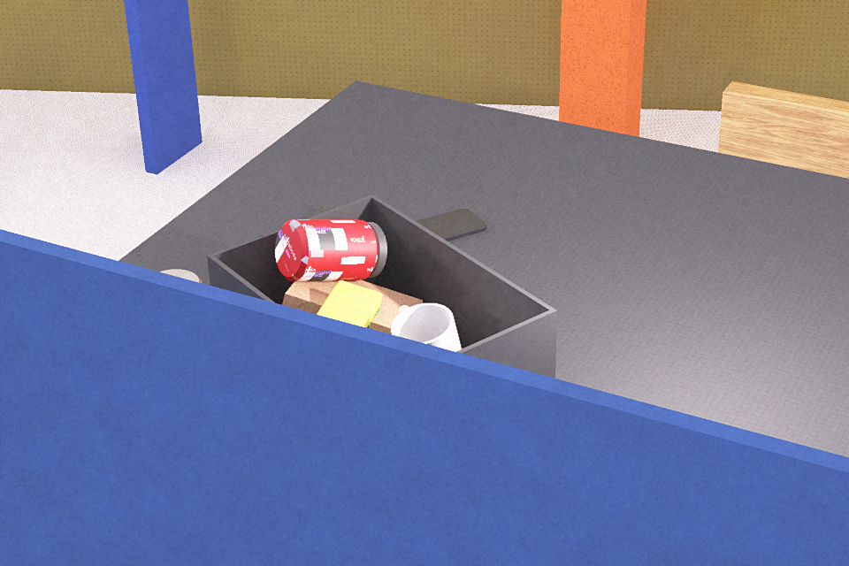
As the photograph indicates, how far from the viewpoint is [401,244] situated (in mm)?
2152

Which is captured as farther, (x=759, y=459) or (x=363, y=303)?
(x=363, y=303)

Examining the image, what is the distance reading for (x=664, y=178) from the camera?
256.7 centimetres

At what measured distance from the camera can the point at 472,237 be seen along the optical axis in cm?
241.7

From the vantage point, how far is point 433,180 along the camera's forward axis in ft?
8.453

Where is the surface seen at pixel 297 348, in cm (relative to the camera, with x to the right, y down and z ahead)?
(-12.1, 6.2, 152.6)

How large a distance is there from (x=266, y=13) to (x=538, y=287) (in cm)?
251.5

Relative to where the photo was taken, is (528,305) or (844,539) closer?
(844,539)

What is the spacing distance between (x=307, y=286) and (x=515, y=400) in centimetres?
66.9

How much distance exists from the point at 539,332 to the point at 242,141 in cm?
269.3

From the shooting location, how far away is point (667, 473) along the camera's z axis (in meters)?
1.388

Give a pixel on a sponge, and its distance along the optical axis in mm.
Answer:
(352,304), 1989 mm

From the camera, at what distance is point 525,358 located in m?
1.921

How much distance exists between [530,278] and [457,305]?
0.253 m

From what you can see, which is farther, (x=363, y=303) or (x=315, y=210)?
(x=315, y=210)

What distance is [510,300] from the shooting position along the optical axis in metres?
1.982

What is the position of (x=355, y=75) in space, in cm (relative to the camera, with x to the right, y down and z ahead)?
(-19.9, -60.3, 466.9)

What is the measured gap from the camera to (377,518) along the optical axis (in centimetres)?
158.8
